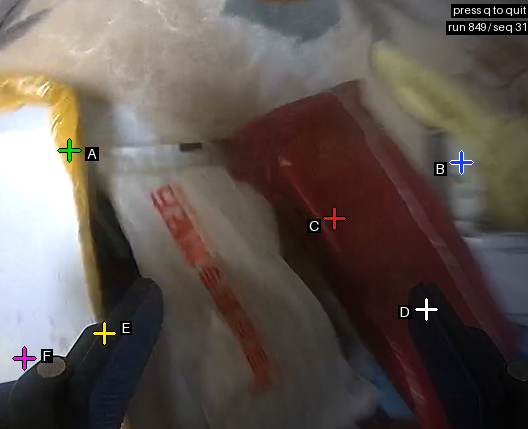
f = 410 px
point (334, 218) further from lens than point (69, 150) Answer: Yep
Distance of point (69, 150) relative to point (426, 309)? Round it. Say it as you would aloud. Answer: Eleven centimetres
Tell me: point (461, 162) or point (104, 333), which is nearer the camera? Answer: Point (104, 333)
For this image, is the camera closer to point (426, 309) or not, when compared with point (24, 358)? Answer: Yep
